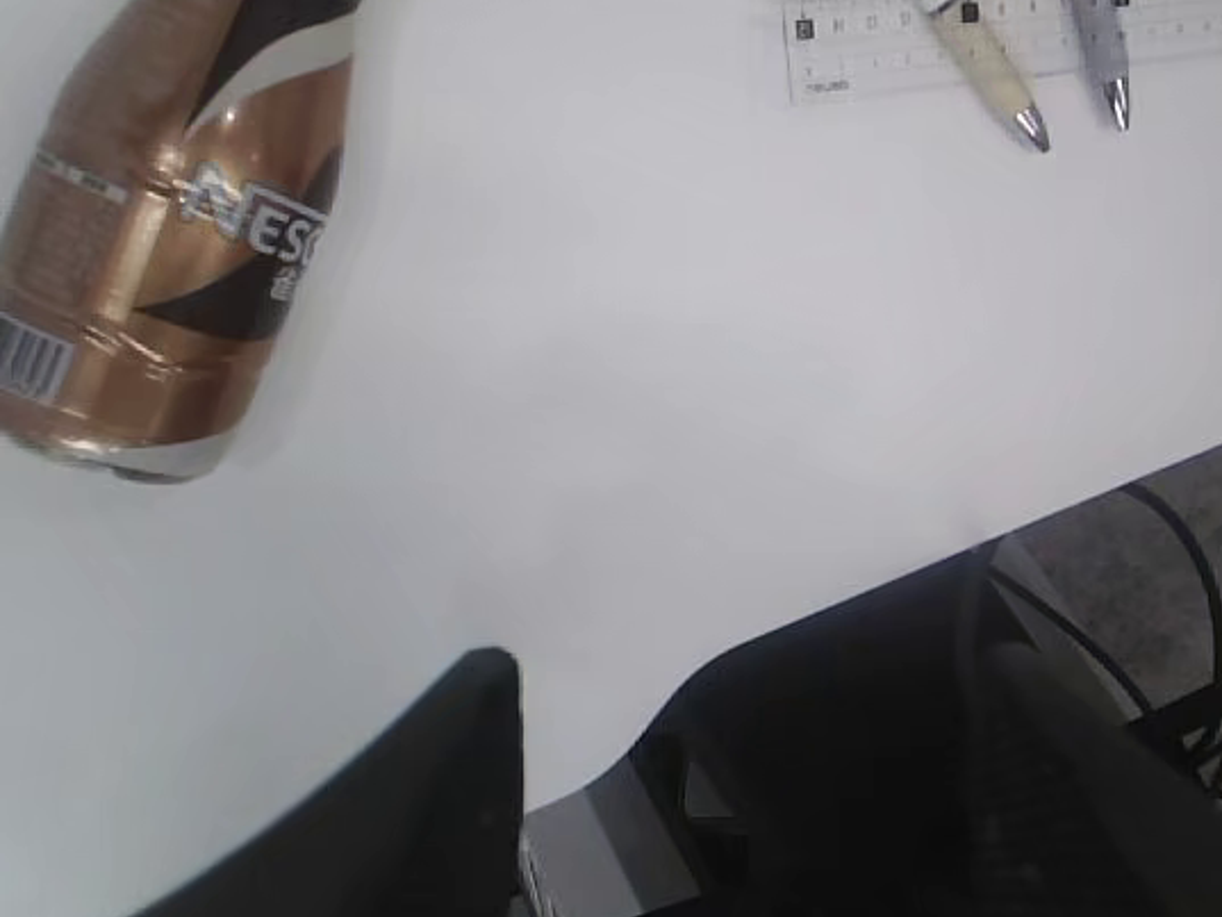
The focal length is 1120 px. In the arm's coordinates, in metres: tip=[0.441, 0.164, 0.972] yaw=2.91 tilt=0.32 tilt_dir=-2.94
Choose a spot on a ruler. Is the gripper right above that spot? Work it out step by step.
Ruler: at (861, 39)
Going straight down, the gripper lands at: (527, 381)
Offset right in the picture ≈ 0.099 m
Offset up in the picture ≈ 0.095 m
Picture right, in the arm's axes = (cos(yaw), sin(yaw)) = (cos(2.91), sin(2.91)) = (-0.973, 0.230)
Picture up, in the arm's axes = (-sin(yaw), cos(yaw)) = (-0.230, -0.973)
Move = offset right * picture right + offset up * picture up = 0.099 * (-0.973, 0.230) + 0.095 * (-0.230, -0.973) = (-0.118, -0.070) m
New position = tip + move = (0.441, 0.164) + (-0.118, -0.070) = (0.323, 0.094) m
Distance to move = sqrt((-0.118)^2 + (-0.070)^2) = 0.137 m
Lined up (within 0.02 m)? 0.137 >= 0.02, so no
